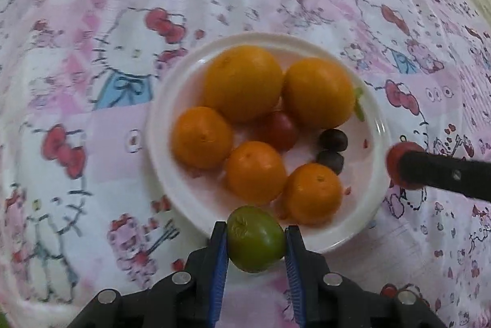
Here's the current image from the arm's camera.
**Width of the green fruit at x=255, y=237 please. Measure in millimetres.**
26 mm.

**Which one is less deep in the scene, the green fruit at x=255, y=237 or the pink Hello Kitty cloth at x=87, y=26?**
The green fruit.

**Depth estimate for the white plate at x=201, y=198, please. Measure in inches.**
6 in.

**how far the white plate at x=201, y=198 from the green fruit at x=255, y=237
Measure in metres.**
0.07 m.

